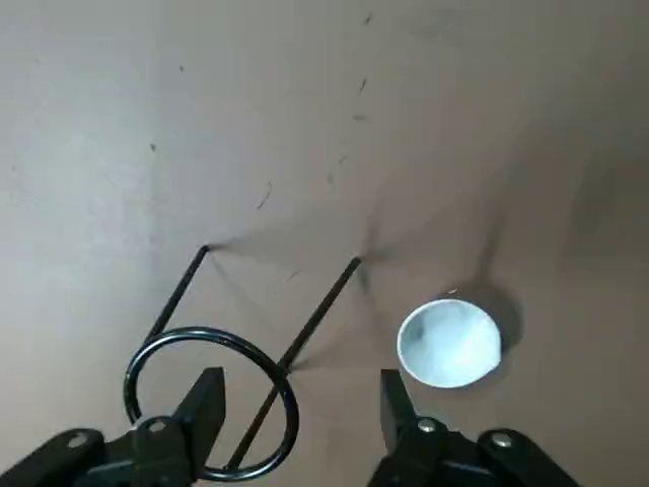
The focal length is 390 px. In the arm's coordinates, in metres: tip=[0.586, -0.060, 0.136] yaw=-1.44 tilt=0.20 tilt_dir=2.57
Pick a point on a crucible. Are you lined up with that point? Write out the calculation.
Crucible: pixel (450, 342)
Where the gripper would land: (338, 274)
Gap right in the image ≈ 0.079 m
Gap up in the image ≈ -0.045 m
Image right, in the arm's axes = (cos(yaw), sin(yaw)) = (cos(-1.44), sin(-1.44)) = (0.130, -0.991)
Image up, in the arm's axes = (-sin(yaw), cos(yaw)) = (0.991, 0.130)
Move = gap right × image right + gap up × image up = 0.079 × (0.130, -0.991) + (-0.045) × (0.991, 0.130) = (-0.034, -0.084) m
New position = tip + move = (0.586, -0.060) + (-0.034, -0.084) = (0.552, -0.144) m
Distance to move = √((-0.034)² + (-0.084)²) = 0.091 m
Lined up (within 0.02 m)? 0.091 ≥ 0.02, so no
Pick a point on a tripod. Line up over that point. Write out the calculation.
Tripod: pixel (218, 391)
Where the gripper would land: (338, 274)
Gap right in the image ≈ -0.027 m
Gap up in the image ≈ 0.008 m (as if seen from straight overhead; perspective puts the point's pixel below the landing spot)
Image right, in the arm's axes = (cos(yaw), sin(yaw)) = (cos(-1.44), sin(-1.44)) = (0.130, -0.991)
Image up, in the arm's axes = (-sin(yaw), cos(yaw)) = (0.991, 0.130)
Move = gap right × image right + gap up × image up = -0.027 × (0.130, -0.991) + 0.008 × (0.991, 0.130) = (0.004, 0.028) m
New position = tip + move = (0.586, -0.060) + (0.004, 0.028) = (0.590, -0.032) m
Distance to move = √(0.004² + 0.028²) = 0.028 m
Lined up to begin with (within 0.02 m)? 0.028 ≥ 0.02, so no
